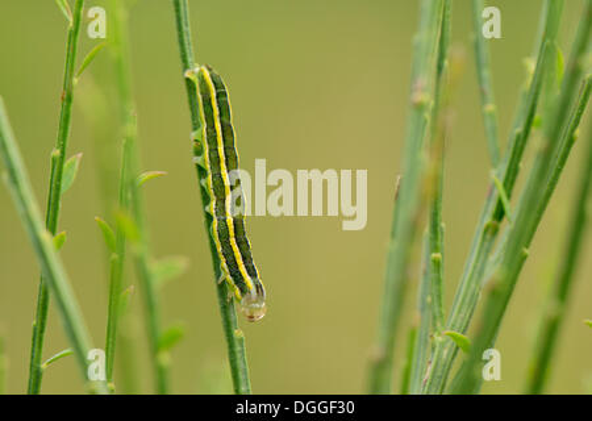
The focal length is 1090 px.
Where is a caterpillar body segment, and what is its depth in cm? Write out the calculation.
Position in the image: (225, 190)
Edges: (201, 66), (249, 319)
Size in the image = √((249 − 201)² + (319 − 66)²) = 258 px
Physical size ≈ 4.3 cm
Distance = focal length × physical size / size in the image = 1090 × 4.3 / 258 = 18.2 cm
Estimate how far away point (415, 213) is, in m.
0.11
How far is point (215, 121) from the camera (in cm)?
18.7
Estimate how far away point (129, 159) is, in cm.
14.0
